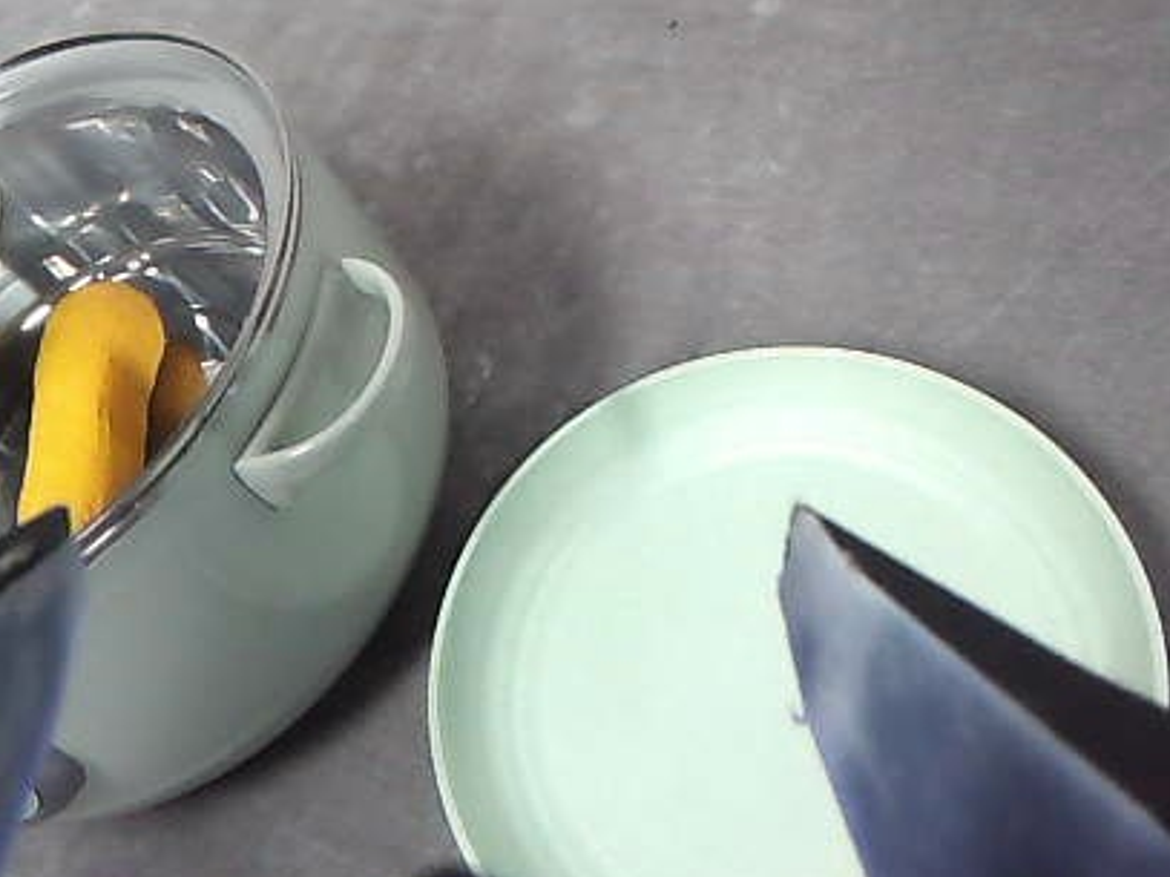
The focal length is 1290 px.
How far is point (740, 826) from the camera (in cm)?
35.6
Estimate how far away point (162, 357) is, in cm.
48.5
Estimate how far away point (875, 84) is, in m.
0.50
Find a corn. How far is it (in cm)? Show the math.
Location: (99, 395)
Opposite edges: (32, 393), (147, 416)
Size in pixels = √((147 − 32)² + (416 − 393)²) = 117 px
True size ≈ 4.0 cm
Distance = focal length × true size / size in pixels = 1290 × 4.0 / 117 = 44.1 cm
